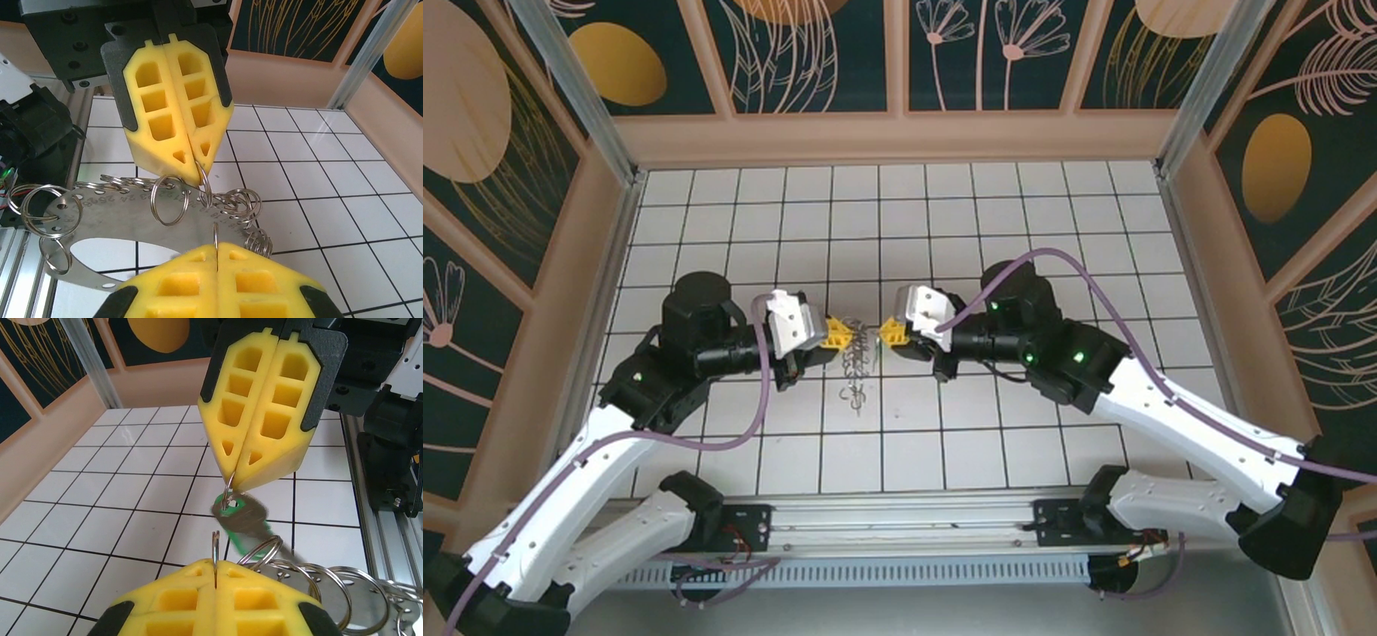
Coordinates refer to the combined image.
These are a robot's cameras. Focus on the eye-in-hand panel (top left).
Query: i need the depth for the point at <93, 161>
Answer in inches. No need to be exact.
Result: 19 inches
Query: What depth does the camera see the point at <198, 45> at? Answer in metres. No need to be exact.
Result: 0.12 metres
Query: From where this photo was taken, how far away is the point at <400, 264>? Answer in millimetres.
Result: 451 millimetres
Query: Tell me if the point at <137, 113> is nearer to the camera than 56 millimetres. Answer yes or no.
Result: no
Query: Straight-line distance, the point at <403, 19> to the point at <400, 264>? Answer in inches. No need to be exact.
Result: 23 inches
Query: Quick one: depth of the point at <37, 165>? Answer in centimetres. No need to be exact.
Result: 37 centimetres
